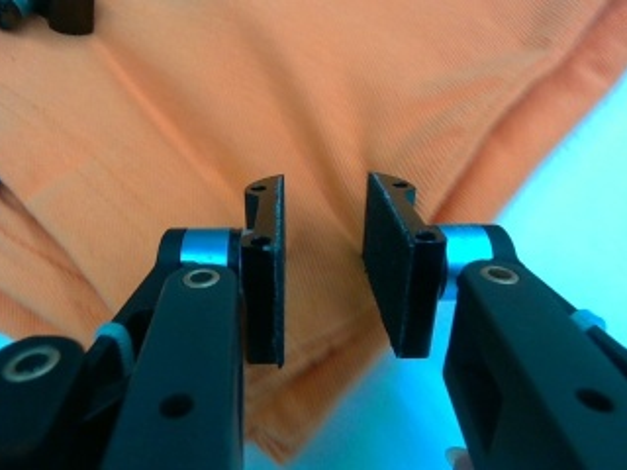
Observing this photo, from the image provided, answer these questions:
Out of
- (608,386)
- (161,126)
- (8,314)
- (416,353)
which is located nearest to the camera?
(608,386)

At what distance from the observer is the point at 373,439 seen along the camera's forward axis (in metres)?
0.097

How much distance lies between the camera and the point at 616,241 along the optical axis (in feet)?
0.385

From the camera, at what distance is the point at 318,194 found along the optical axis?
12.1 cm

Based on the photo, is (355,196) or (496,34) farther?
(496,34)

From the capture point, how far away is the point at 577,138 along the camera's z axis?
13.1 centimetres

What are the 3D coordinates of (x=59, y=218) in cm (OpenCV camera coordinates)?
(-7.0, -0.5, 11.4)

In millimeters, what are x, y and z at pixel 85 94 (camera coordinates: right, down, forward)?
(-79, -48, 142)

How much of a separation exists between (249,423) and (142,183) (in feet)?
0.243

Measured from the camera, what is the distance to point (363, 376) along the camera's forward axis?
98 millimetres

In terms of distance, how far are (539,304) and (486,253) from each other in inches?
0.66

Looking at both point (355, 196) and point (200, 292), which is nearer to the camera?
point (200, 292)

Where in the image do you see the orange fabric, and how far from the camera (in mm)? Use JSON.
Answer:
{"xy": [200, 108], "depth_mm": 137}

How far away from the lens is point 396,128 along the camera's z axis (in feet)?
0.411

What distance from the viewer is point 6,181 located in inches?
4.74

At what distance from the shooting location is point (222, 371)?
5.4 centimetres

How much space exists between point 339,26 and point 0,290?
5.44 inches

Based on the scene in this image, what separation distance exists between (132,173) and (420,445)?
106 mm
